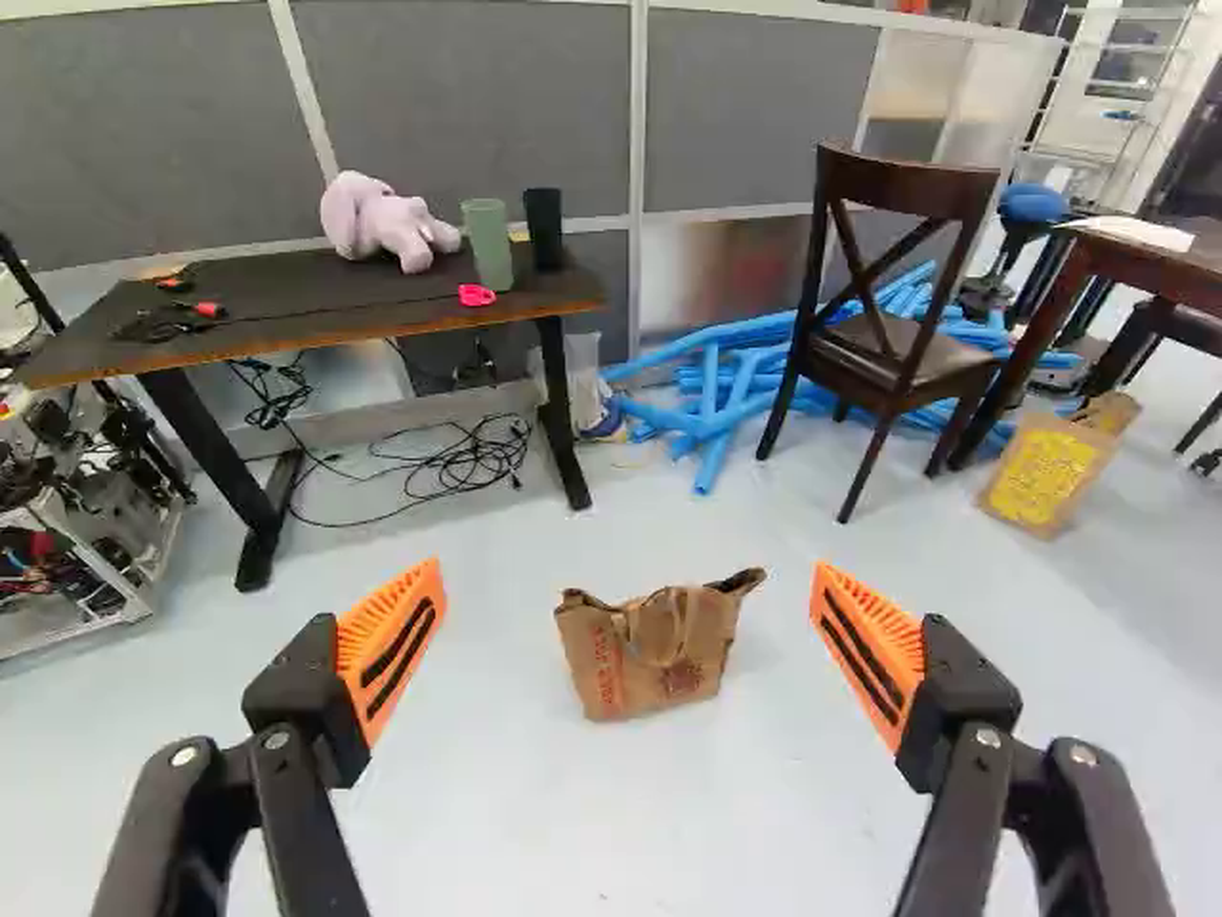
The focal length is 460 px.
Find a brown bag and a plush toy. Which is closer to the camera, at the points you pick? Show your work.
Brown bag: at (653, 658), depth: about 87.5 cm
Plush toy: at (388, 226), depth: about 107.6 cm
Compare the depths: 87.5 < 107.6
Closer to the camera: brown bag
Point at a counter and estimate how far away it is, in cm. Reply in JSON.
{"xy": [401, 319], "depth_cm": 90.8}
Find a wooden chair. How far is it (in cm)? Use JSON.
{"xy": [881, 352], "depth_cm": 110.3}
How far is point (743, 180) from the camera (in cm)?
154.3
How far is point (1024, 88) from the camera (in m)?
1.627
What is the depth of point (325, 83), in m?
1.083
